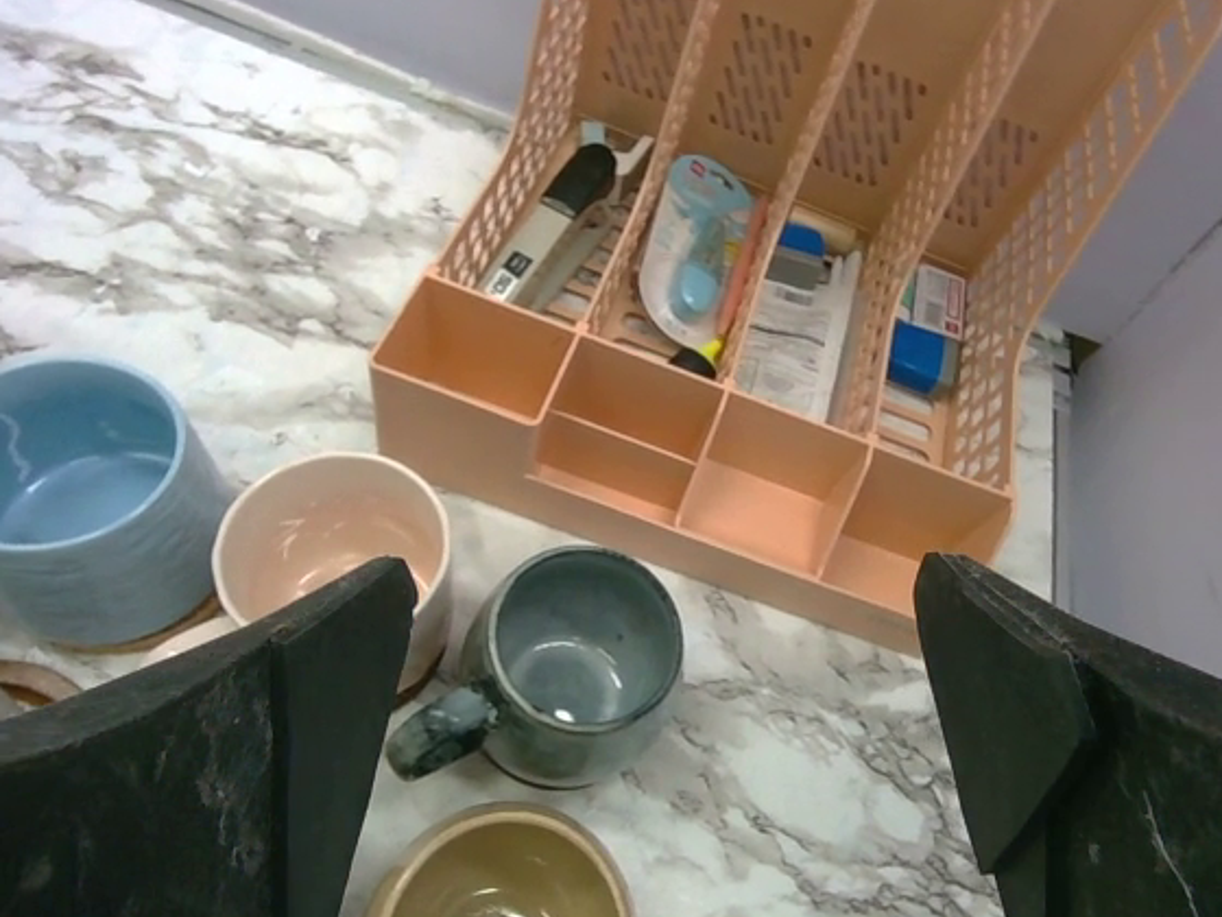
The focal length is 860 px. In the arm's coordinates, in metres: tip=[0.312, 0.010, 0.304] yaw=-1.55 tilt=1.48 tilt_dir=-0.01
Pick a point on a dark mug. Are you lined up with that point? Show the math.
Dark mug: at (574, 647)
Going straight down, the gripper lands at: (539, 811)
Offset right in the image ≈ 0.019 m
Offset up in the image ≈ 0.095 m
Image right, in the arm's axes = (cos(yaw), sin(yaw)) = (cos(-1.55), sin(-1.55)) = (0.021, -1.000)
Image up, in the arm's axes = (-sin(yaw), cos(yaw)) = (1.000, 0.021)
Move = offset right × image right + offset up × image up = 0.019 × (0.021, -1.000) + 0.095 × (1.000, 0.021) = (0.095, -0.017) m
Target = tip + move = (0.312, 0.010) + (0.095, -0.017) = (0.407, -0.007) m
Distance to move = √(0.095² + (-0.017)²) = 0.097 m
Lined up (within 0.02 m)? 0.097 ≥ 0.02, so no
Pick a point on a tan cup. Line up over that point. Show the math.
Tan cup: at (328, 514)
Going straight down, the gripper lands at: (539, 811)
Offset right in the image ≈ -0.100 m
Offset up in the image ≈ 0.128 m
Image right, in the arm's axes = (cos(yaw), sin(yaw)) = (cos(-1.55), sin(-1.55)) = (0.021, -1.000)
Image up, in the arm's axes = (-sin(yaw), cos(yaw)) = (1.000, 0.021)
Move = offset right × image right + offset up × image up = -0.100 × (0.021, -1.000) + 0.128 × (1.000, 0.021) = (0.126, 0.103) m
Target = tip + move = (0.312, 0.010) + (0.126, 0.103) = (0.438, 0.113) m
Distance to move = √(0.126² + 0.103²) = 0.163 m
Already lined up (within 0.02 m)? 0.163 ≥ 0.02, so no
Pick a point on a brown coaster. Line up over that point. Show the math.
Brown coaster: at (158, 636)
Going straight down, the gripper lands at: (539, 811)
Offset right in the image ≈ -0.168 m
Offset up in the image ≈ 0.087 m
Image right, in the arm's axes = (cos(yaw), sin(yaw)) = (cos(-1.55), sin(-1.55)) = (0.021, -1.000)
Image up, in the arm's axes = (-sin(yaw), cos(yaw)) = (1.000, 0.021)
Move = offset right × image right + offset up × image up = -0.168 × (0.021, -1.000) + 0.087 × (1.000, 0.021) = (0.083, 0.170) m
Target = tip + move = (0.312, 0.010) + (0.083, 0.170) = (0.395, 0.180) m
Distance to move = √(0.083² + 0.170²) = 0.189 m
Already lined up (within 0.02 m)? 0.189 ≥ 0.02, so no
